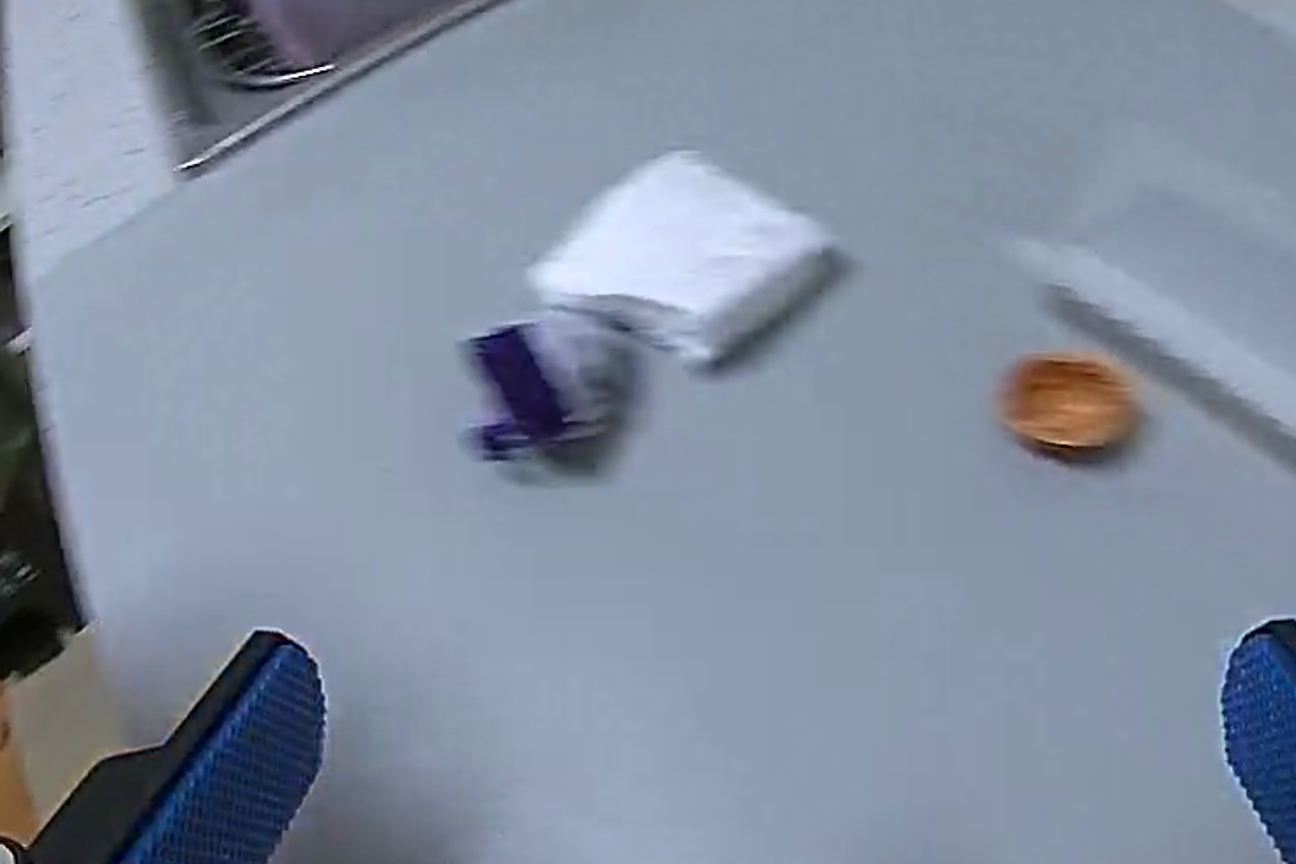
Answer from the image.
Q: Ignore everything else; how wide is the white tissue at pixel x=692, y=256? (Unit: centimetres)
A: 7.2cm
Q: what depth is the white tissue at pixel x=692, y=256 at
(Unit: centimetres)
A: 32.9cm
